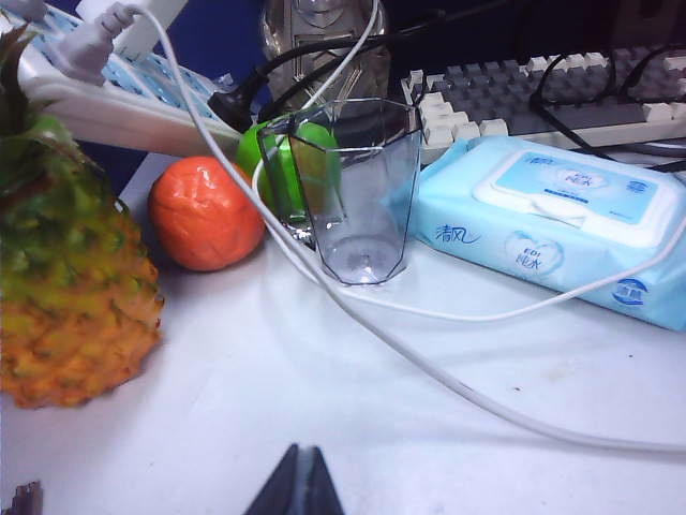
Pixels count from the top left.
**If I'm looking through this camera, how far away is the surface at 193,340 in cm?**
29.4

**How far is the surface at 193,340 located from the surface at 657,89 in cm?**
45.1

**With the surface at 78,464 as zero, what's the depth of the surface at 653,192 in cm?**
7.8

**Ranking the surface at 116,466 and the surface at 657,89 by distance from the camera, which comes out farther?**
surface at 657,89

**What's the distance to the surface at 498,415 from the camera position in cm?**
24.0

